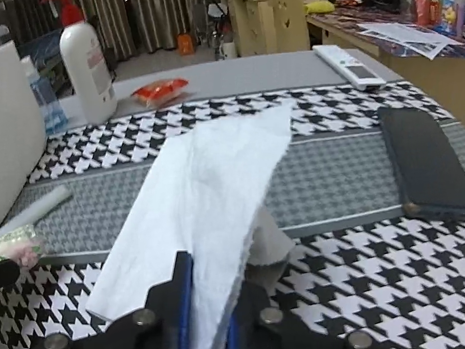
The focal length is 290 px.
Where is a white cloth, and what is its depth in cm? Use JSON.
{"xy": [199, 203], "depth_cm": 12.2}
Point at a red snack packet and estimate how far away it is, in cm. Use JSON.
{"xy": [156, 93], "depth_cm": 37.4}
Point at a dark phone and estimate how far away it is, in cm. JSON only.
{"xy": [434, 185], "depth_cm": 18.3}
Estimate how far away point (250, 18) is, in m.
1.761
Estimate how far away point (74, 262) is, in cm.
21.0
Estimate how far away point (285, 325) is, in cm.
7.4
